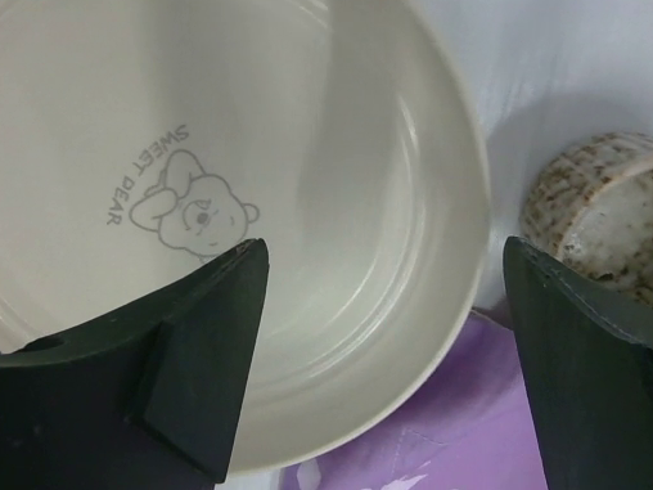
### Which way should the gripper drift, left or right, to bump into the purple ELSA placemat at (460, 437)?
right

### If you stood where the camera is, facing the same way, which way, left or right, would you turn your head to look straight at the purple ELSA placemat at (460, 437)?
right

